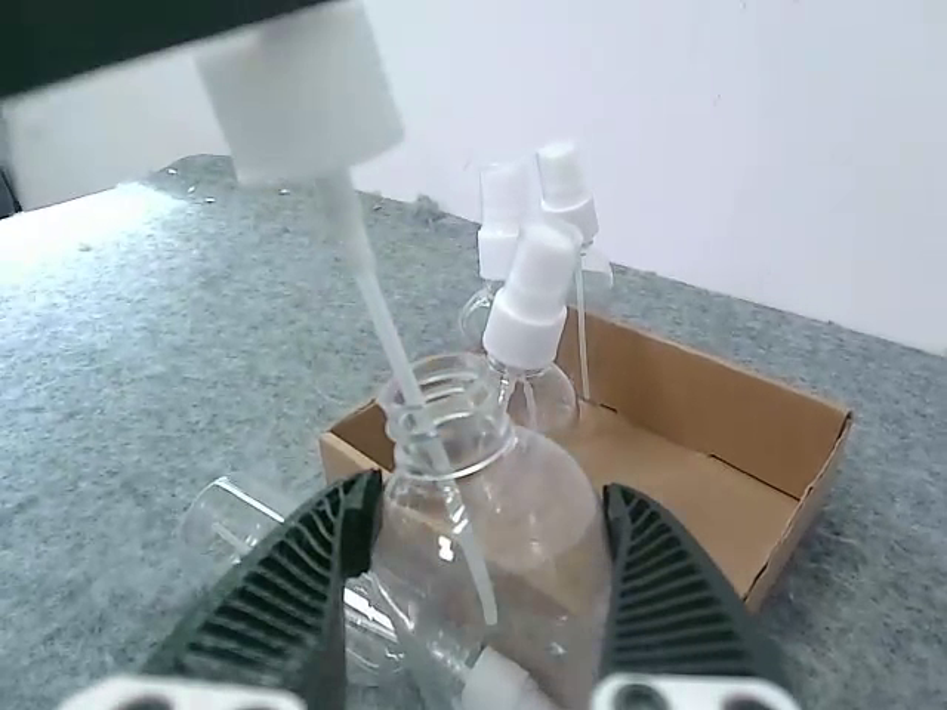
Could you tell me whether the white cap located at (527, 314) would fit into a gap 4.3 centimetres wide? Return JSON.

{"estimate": true}

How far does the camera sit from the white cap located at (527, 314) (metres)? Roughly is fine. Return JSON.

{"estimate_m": 0.19}

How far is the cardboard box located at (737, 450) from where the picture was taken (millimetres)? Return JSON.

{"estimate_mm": 304}

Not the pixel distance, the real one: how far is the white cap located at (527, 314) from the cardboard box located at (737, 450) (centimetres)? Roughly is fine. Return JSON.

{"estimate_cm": 16}

